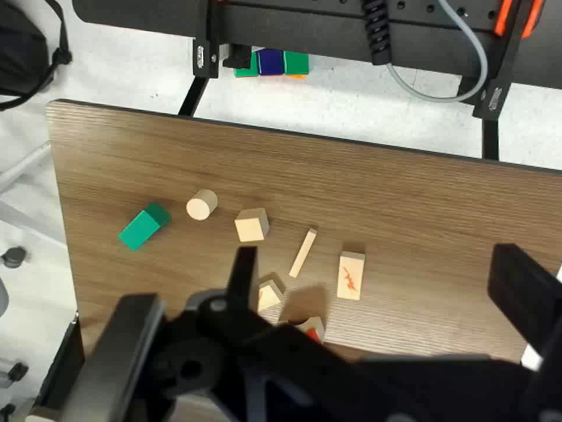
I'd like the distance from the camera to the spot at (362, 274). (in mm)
About 512 millimetres.

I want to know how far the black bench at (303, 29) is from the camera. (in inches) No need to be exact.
Roughly 17 inches.

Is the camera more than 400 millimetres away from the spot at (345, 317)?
Yes

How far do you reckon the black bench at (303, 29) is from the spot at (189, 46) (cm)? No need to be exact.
That's roughly 75 centimetres.

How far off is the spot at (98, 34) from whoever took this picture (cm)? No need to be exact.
The depth is 115 centimetres.

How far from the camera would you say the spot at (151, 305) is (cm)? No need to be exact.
I'd estimate 11 centimetres.

